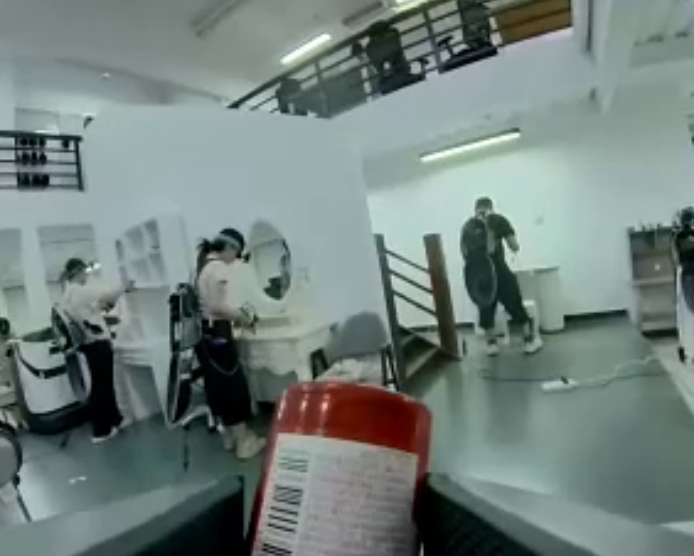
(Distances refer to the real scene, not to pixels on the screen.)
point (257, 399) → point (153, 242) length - 1.7 meters.
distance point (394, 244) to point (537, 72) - 2.7 meters.
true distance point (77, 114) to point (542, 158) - 6.8 meters.
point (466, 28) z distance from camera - 3.4 meters.
